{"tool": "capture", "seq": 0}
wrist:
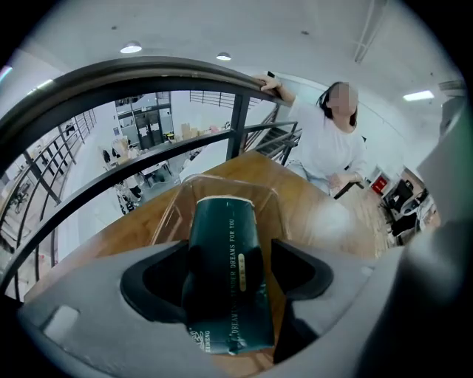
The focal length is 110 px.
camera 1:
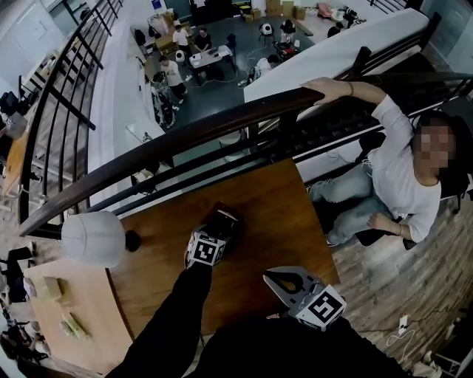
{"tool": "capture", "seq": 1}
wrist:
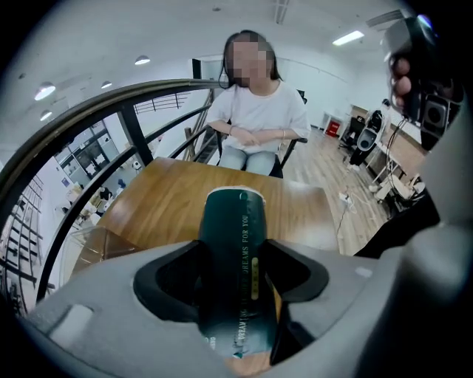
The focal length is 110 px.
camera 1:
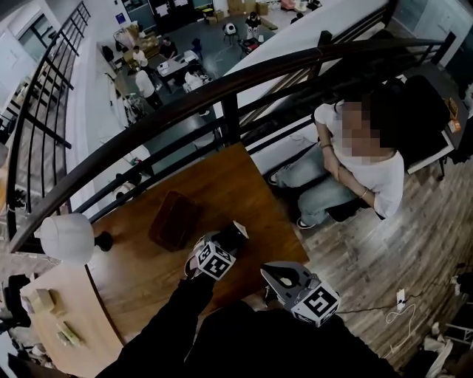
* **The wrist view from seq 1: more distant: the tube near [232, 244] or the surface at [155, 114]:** The surface at [155, 114]
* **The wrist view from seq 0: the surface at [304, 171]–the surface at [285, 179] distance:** 55.3 centimetres
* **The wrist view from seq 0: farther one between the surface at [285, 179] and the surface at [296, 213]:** The surface at [285, 179]
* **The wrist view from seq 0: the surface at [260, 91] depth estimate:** 39.0 centimetres
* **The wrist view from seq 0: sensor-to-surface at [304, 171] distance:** 77.1 centimetres
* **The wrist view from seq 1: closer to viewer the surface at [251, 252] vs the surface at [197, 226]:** The surface at [251, 252]
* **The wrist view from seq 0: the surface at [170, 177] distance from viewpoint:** 485.2 centimetres
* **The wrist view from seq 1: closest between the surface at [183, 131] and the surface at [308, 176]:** The surface at [308, 176]
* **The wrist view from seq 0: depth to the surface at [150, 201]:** 22.1 centimetres
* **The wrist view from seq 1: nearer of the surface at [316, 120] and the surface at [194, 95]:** The surface at [194, 95]
